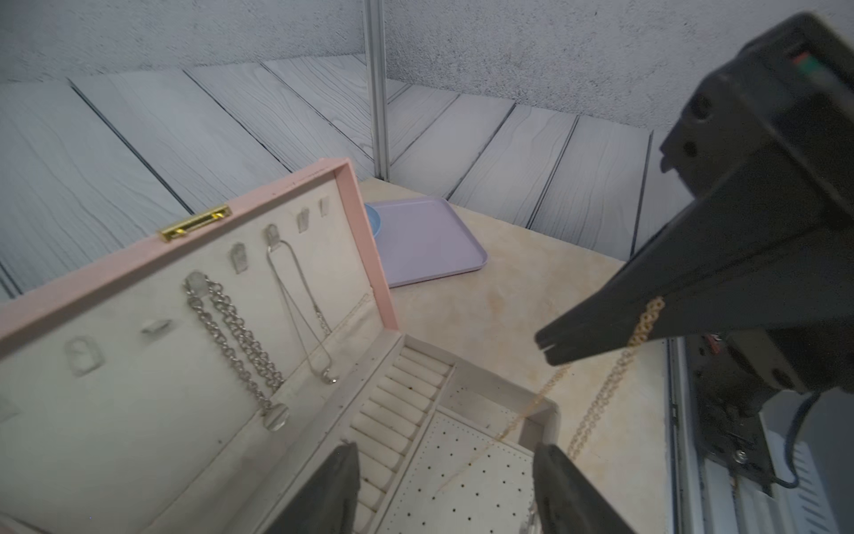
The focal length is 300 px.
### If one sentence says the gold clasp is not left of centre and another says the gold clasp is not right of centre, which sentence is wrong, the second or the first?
the first

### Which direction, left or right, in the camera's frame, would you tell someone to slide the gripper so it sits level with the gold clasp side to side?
left

